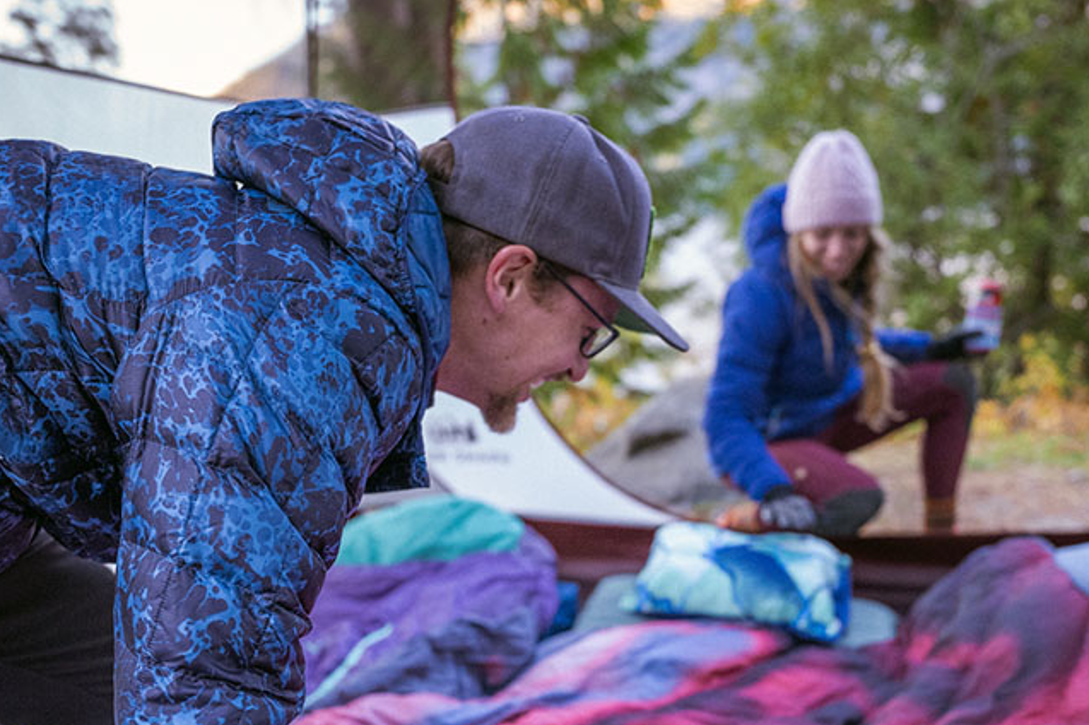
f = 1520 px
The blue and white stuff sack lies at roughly 263cm from the camera.
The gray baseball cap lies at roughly 127cm from the camera.
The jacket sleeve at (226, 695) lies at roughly 109cm from the camera.
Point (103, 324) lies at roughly 116cm from the camera.
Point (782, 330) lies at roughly 299cm from the camera.
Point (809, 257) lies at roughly 294cm from the camera.
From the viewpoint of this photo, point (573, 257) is 129cm away.
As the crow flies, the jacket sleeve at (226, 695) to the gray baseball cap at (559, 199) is 50cm.
